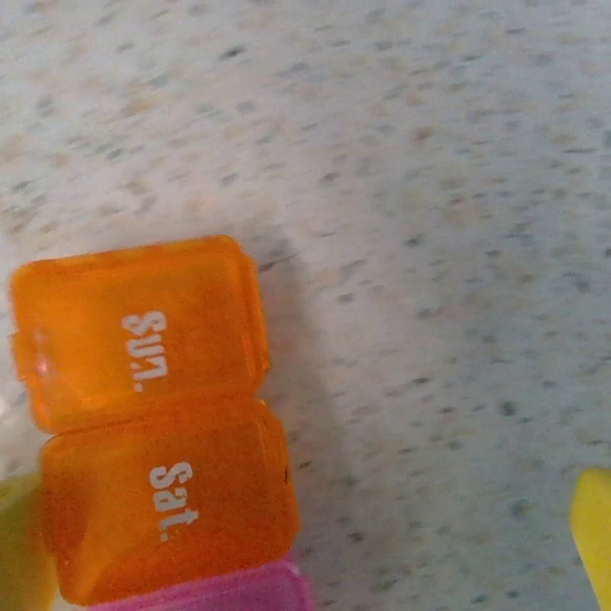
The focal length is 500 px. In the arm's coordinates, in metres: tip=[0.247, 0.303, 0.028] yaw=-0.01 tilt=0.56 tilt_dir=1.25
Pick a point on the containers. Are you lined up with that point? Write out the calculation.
Containers: pixel (154, 421)
Going straight down, the gripper lands at: (306, 473)
Offset right in the image ≈ -0.030 m
Offset up in the image ≈ 0.015 m
Image right, in the arm's axes = (cos(yaw), sin(yaw)) = (cos(-0.01), sin(-0.01)) = (1.000, -0.010)
Image up, in the arm's axes = (-sin(yaw), cos(yaw)) = (0.010, 1.000)
Move = offset right · image right + offset up · image up = -0.030 · (1.000, -0.010) + 0.015 · (0.010, 1.000) = (-0.030, 0.015) m
New position = tip + move = (0.247, 0.303) + (-0.030, 0.015) = (0.217, 0.318) m
Distance to move = √((-0.030)² + 0.015²) = 0.034 m
Lined up (within 0.02 m)? 0.034 ≥ 0.02, so no
